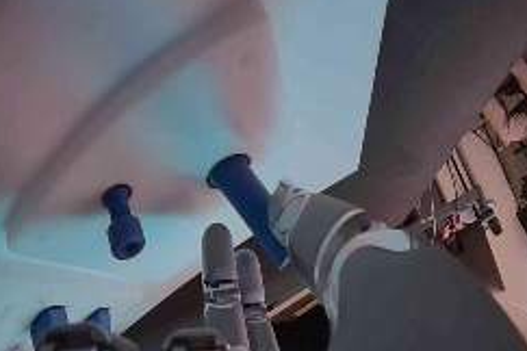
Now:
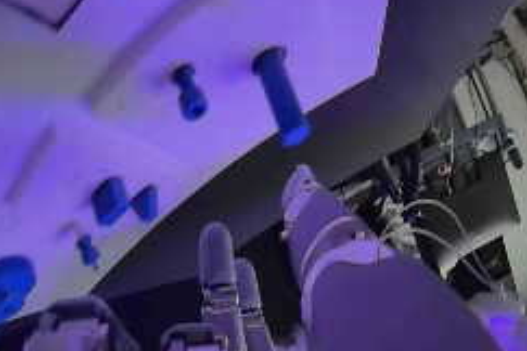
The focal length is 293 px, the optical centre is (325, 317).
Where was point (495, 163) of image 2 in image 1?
[476, 234]
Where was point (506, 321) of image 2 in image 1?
out of view
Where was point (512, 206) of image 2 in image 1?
[495, 273]
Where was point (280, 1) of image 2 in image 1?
[235, 98]
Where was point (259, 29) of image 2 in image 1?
[210, 137]
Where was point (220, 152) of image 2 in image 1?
[182, 268]
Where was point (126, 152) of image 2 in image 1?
[63, 282]
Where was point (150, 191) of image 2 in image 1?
[101, 313]
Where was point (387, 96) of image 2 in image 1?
[370, 189]
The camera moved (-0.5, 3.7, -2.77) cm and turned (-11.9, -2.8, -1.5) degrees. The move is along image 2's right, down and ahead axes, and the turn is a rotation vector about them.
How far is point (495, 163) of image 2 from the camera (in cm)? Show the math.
Match in image 1: (476, 234)
Lens distortion: too large to triangulate
Estimated depth: about 125.3 cm
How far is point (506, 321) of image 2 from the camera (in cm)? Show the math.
Match in image 1: out of view, so can't triangulate
Estimated depth: about 44.4 cm
